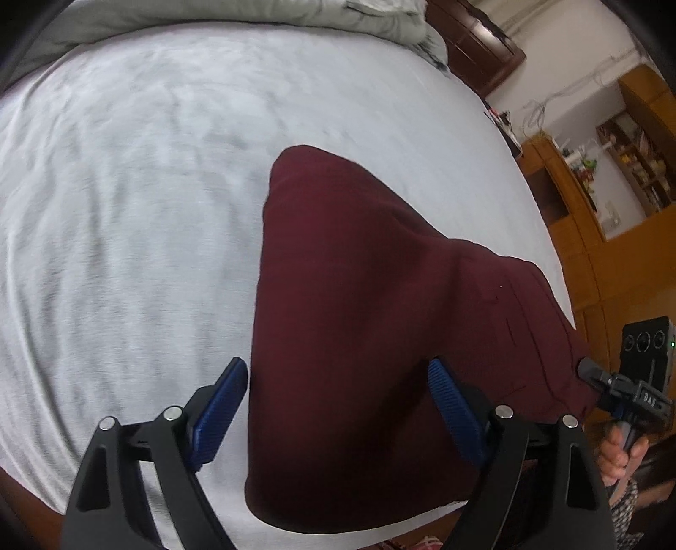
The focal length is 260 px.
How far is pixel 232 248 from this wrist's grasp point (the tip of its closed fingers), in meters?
0.09

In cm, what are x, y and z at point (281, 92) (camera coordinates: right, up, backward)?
(-7.4, 25.8, -26.8)

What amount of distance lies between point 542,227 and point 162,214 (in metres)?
1.06

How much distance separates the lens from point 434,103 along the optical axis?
0.60 meters

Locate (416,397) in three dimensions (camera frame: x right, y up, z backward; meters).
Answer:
(0.041, -0.057, -0.123)

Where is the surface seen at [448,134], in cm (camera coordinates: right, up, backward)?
(28.2, 38.6, -53.0)

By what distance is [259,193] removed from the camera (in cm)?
18.2

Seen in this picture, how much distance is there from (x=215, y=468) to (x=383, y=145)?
40.9cm

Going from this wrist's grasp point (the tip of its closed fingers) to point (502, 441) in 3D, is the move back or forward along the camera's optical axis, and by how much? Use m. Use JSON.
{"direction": "back", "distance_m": 0.077}

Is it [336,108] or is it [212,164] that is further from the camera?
[336,108]

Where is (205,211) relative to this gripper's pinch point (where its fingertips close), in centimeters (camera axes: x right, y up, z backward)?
(-8.9, 8.7, -2.5)

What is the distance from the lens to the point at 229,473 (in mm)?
114

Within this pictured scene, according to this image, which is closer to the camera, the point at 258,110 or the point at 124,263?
the point at 124,263

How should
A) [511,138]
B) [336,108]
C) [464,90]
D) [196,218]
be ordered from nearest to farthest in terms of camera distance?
[196,218], [336,108], [464,90], [511,138]

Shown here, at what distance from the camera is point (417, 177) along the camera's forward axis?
0.34 meters

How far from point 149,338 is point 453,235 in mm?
351

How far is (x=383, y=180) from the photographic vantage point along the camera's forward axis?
287 mm

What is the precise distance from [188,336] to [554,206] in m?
2.75

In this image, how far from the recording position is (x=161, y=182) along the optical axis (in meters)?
0.15

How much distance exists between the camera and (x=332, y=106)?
0.31m

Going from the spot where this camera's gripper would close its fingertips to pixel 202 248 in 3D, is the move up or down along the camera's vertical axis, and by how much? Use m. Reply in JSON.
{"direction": "up", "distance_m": 0.059}

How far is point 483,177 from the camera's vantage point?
524 millimetres

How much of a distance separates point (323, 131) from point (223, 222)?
0.19m

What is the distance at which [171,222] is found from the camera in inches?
5.60

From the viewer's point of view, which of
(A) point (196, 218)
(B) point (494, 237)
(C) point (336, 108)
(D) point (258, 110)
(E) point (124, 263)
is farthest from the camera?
(B) point (494, 237)

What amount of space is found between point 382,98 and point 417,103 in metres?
0.17

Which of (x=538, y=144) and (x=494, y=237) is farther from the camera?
(x=538, y=144)
